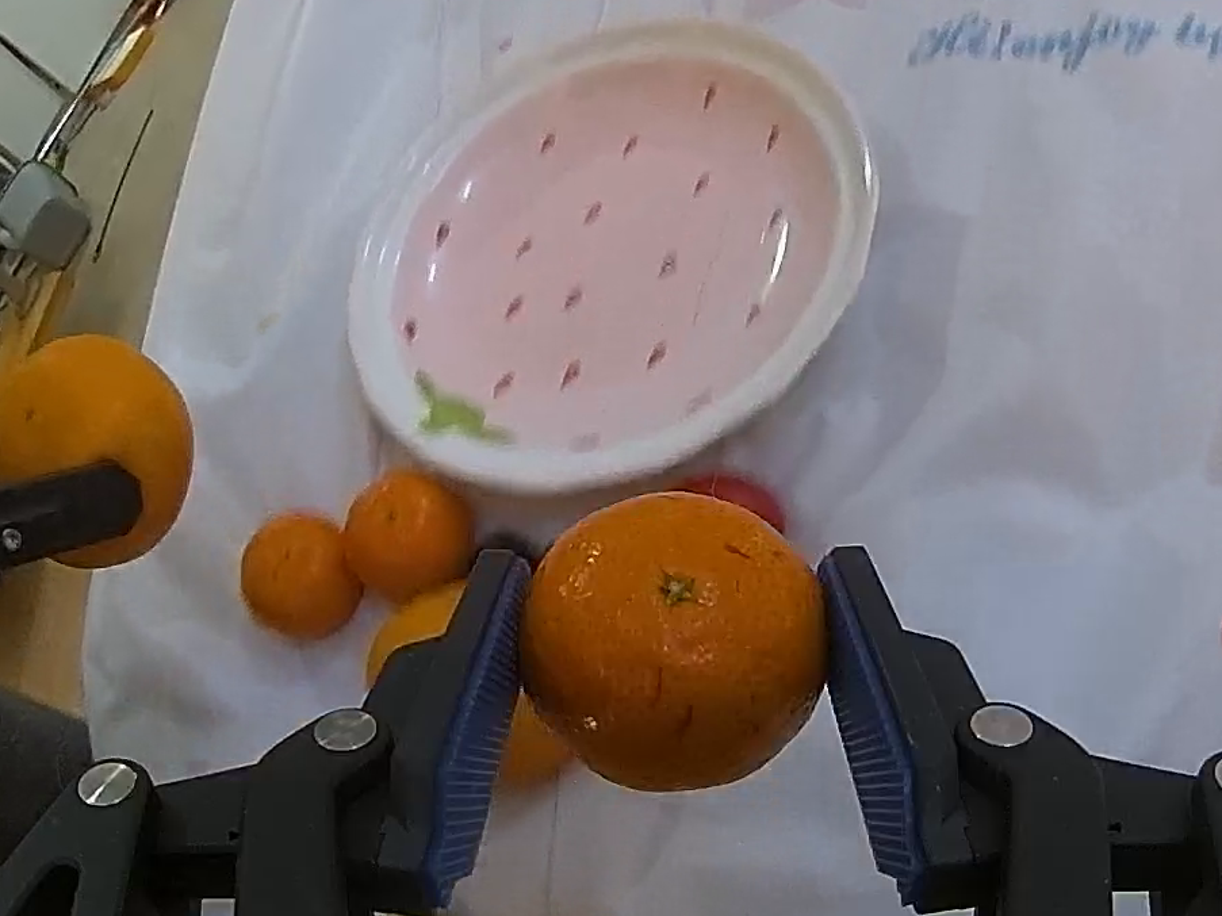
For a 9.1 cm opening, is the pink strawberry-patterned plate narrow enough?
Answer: No.
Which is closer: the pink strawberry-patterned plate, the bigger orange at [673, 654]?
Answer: For the pink strawberry-patterned plate versus the bigger orange at [673, 654], closer to the camera is the bigger orange.
